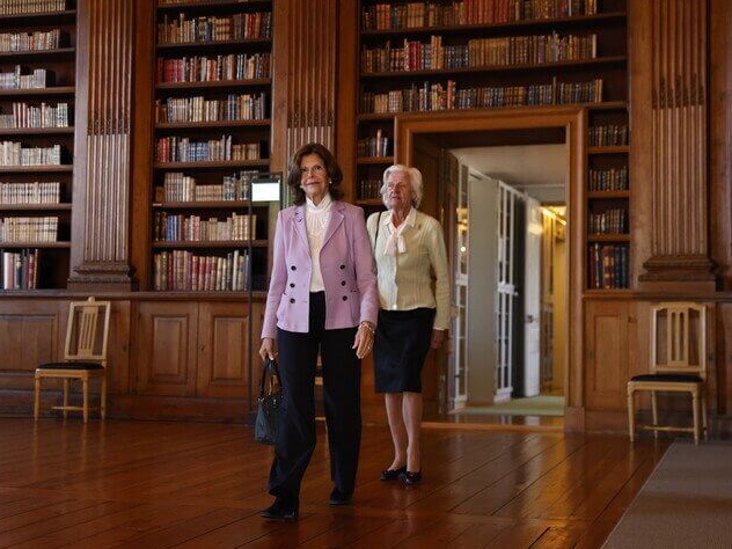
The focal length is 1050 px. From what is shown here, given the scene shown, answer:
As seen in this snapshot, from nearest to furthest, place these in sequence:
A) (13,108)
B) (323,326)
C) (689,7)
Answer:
(323,326), (689,7), (13,108)

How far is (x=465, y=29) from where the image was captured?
7.86 m

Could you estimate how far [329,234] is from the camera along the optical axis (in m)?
3.75

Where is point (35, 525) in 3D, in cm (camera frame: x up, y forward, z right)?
(-82, 344, -109)

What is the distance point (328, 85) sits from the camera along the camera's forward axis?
7938 millimetres

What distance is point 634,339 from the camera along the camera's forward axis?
7295 millimetres

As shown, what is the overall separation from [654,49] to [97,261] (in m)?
4.46

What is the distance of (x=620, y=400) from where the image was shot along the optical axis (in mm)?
7317

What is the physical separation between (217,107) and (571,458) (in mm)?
4170

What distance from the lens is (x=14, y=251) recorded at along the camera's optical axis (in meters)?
8.73

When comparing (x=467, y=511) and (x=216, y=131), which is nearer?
(x=467, y=511)

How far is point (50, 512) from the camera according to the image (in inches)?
145

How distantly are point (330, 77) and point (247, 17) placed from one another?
34.9 inches

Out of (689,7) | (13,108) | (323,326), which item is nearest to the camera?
(323,326)

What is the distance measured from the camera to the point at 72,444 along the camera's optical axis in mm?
6056

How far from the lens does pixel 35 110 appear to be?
8.59m

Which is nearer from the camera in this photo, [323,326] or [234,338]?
[323,326]

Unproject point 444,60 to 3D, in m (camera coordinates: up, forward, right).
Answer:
(1.60, 7.88, 0.59)

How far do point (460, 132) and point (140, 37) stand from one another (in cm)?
267

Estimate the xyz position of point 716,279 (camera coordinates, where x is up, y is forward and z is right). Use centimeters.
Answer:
(-4, 712, 237)

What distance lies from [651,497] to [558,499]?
1.30ft

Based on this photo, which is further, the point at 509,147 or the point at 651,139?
the point at 509,147

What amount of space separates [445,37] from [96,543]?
5.75m
